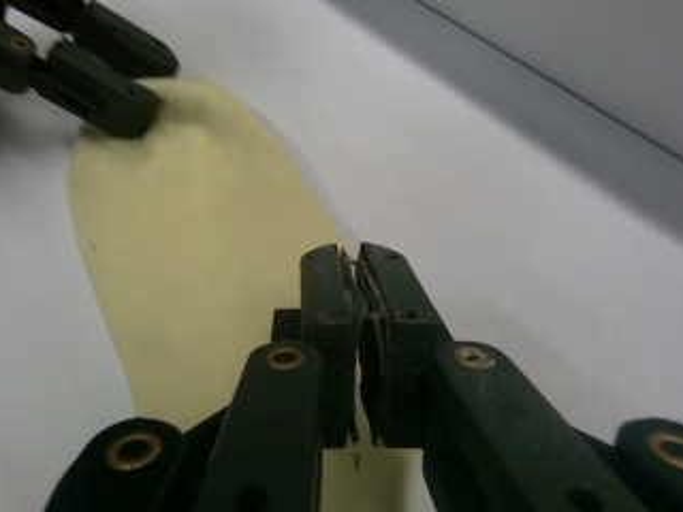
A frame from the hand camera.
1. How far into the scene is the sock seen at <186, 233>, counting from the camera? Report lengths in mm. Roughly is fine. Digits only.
160
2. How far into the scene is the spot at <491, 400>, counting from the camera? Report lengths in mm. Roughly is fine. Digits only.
62
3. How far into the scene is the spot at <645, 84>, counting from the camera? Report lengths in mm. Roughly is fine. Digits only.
154
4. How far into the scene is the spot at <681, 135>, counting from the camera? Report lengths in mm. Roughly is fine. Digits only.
156
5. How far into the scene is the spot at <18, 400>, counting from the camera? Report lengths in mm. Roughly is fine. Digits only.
138
